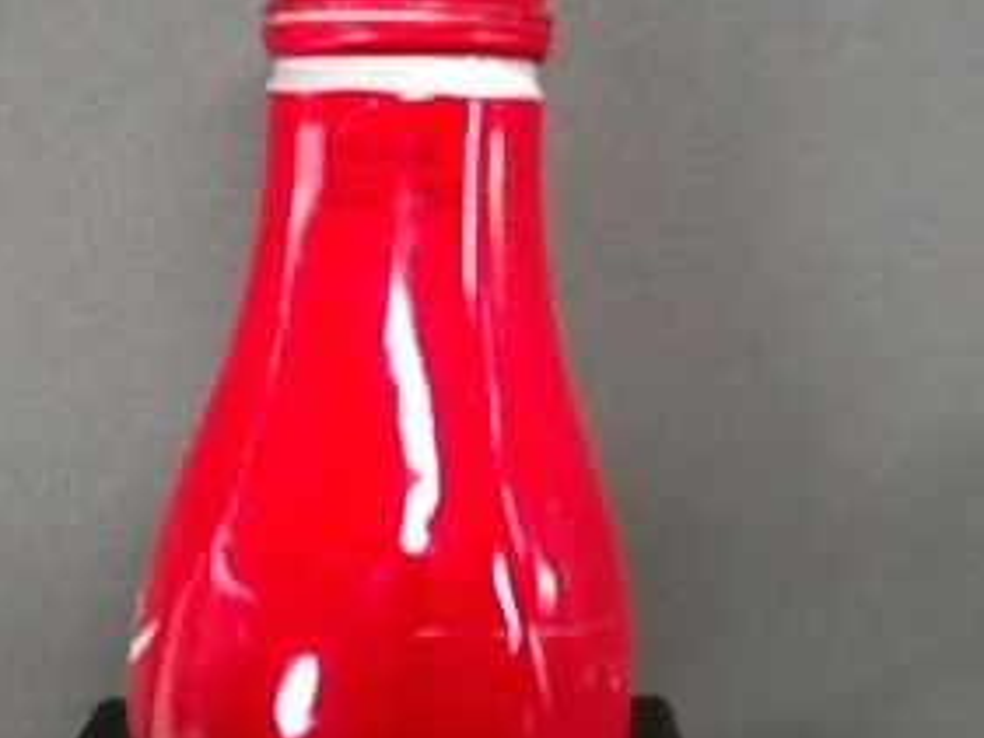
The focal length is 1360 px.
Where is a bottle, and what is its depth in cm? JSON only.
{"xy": [376, 701], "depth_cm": 11.9}
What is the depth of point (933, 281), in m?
0.180
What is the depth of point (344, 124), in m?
0.124
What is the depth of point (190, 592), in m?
0.126
